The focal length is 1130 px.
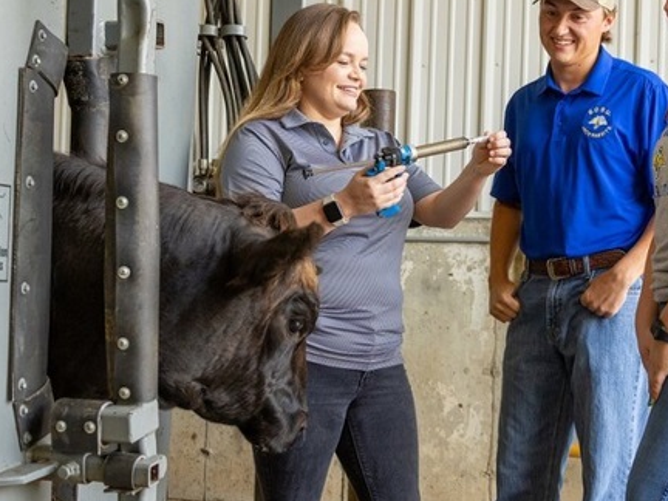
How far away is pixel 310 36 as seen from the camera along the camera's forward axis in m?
2.32

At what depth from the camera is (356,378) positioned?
224cm

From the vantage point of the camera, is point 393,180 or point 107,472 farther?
point 393,180

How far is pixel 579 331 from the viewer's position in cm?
247

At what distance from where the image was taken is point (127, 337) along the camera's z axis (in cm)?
138

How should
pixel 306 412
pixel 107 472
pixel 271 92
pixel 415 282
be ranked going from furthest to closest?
pixel 415 282
pixel 271 92
pixel 306 412
pixel 107 472

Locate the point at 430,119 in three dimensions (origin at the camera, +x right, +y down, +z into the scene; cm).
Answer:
(40, -54, 469)

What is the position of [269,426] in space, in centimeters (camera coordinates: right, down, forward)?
(-11, 30, 190)

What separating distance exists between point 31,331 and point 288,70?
107 centimetres

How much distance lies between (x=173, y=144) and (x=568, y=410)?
111 cm

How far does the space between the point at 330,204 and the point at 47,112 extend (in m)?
0.77

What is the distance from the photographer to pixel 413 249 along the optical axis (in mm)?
4638

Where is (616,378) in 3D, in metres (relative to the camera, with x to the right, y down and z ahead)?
(0.61, 0.28, 2.45)

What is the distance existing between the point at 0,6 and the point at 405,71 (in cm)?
347

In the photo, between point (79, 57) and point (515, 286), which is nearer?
point (79, 57)

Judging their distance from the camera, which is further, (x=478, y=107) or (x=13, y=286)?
(x=478, y=107)

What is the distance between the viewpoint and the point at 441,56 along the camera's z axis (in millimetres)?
4686

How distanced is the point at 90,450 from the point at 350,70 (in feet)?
3.91

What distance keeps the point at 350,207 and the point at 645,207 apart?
31.5 inches

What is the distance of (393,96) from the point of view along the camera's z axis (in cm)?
342

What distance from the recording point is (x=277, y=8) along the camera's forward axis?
9.78 feet

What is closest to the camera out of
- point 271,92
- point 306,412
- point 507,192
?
point 306,412

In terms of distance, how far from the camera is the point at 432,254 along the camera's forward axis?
462 centimetres
